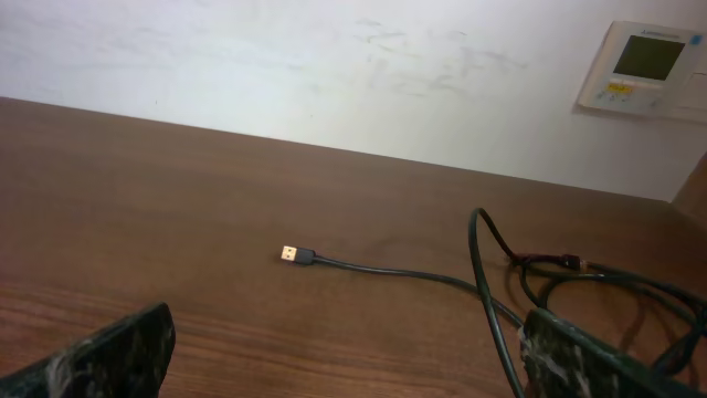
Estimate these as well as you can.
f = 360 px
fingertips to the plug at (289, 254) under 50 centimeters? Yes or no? Yes
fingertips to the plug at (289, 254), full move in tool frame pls Left by 5.9 centimeters, down by 12.1 centimeters, forward by 21.7 centimeters
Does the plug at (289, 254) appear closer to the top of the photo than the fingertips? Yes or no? Yes
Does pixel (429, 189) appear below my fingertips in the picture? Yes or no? No
